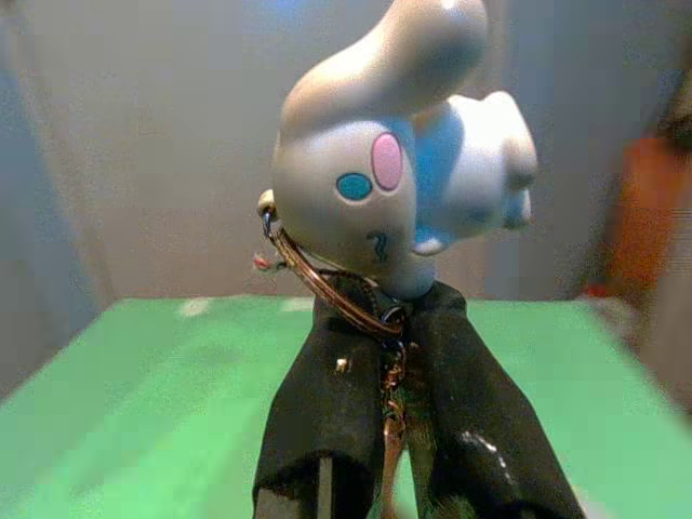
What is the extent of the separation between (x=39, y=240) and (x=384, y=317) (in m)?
1.018

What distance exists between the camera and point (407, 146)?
0.074 m

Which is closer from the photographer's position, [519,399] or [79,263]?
[519,399]

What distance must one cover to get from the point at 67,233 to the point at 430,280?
988 mm

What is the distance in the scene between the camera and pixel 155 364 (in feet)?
1.444

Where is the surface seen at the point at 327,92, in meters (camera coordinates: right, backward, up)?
(-0.004, -0.069, 0.027)

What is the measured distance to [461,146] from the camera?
0.081 metres

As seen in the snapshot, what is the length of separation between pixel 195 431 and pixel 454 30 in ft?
1.220

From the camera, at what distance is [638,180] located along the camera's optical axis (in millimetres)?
893

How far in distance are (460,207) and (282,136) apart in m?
0.034

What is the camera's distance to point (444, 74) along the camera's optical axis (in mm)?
68

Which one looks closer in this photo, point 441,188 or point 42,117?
point 441,188

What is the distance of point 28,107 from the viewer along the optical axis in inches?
31.41

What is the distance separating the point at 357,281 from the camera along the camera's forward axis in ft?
0.268

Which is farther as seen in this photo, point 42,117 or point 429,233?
point 42,117

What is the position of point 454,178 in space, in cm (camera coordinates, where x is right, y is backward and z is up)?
(1.9, -8.0, 1.5)

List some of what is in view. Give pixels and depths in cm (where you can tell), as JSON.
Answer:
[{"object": "key ring", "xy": [323, 283]}, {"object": "white rabbit charm", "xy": [394, 150], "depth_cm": 7.2}]

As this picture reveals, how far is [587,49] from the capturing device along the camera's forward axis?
34.29 inches
